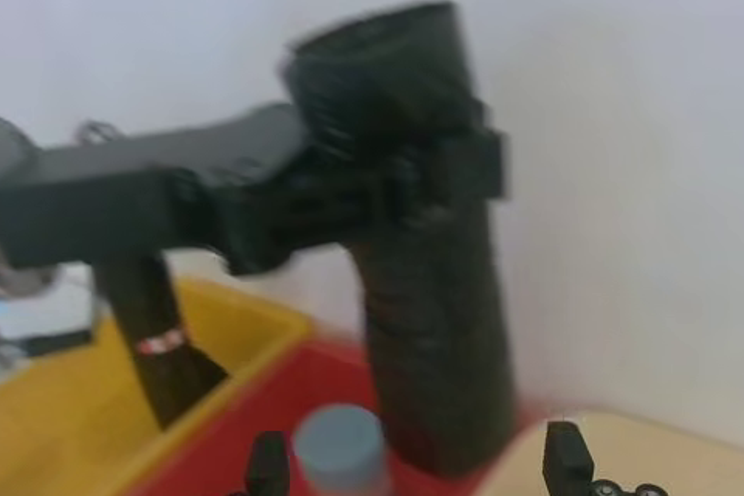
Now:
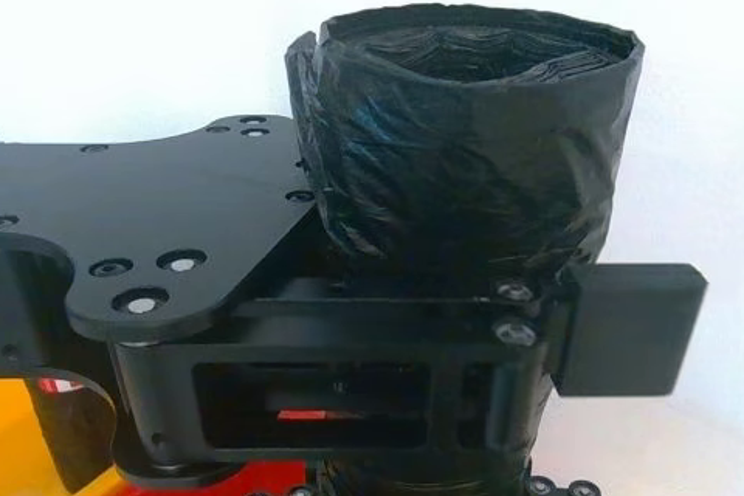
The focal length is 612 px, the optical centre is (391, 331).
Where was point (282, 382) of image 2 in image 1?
[304, 225]
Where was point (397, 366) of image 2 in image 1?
[359, 208]
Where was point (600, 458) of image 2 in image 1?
[580, 349]
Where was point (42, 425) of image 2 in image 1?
[143, 384]
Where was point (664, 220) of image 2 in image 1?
[586, 147]
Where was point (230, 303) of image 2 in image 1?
[274, 183]
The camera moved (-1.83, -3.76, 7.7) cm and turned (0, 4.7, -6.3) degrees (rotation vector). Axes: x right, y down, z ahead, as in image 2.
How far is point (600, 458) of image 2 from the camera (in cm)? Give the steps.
Same point in image 1: (580, 349)
Lens distortion: small
With the camera's turn undone = (580, 349) rotated by (0, -4.7, 6.3) degrees = (523, 366)
Parallax in y = 366 − 458 = -92 px
Pixels from centre = 366 − 331 = 35 px
Depth = (focal length × move down − pixels from centre × move ahead) ÷ parallax = (612 × (-3.76) − 35 × 7.7) ÷ (-92) = (-2301.12 − 269.5) ÷ (-92) = -2570.62 ÷ (-92) = 27.9 cm
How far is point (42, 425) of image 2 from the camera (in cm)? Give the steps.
Same point in image 1: (143, 384)
Lens distortion: small
With the camera's turn undone = (143, 384) rotated by (0, -4.7, 6.3) degrees = (78, 355)
Parallax in y = 355 − 425 = -70 px
Pixels from centre = 355 − 331 = 24 px
Depth = (focal length × move down − pixels from centre × move ahead) ÷ parallax = (612 × (-3.76) − 24 × 7.7) ÷ (-70) = (-2301.12 − 184.8) ÷ (-70) = -2485.92 ÷ (-70) = 35.5 cm
